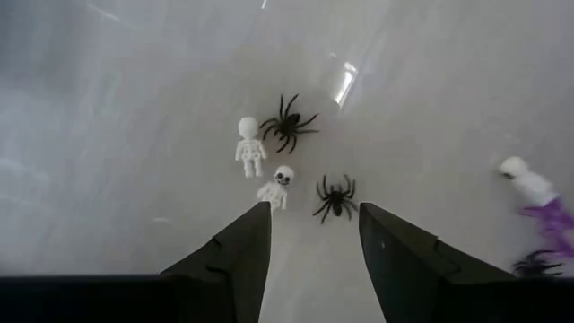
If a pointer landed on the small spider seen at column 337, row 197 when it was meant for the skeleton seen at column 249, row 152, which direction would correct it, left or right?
Left.
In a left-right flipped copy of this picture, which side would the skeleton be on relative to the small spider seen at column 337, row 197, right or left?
Right.
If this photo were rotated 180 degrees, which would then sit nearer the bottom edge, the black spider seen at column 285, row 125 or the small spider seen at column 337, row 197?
The black spider.
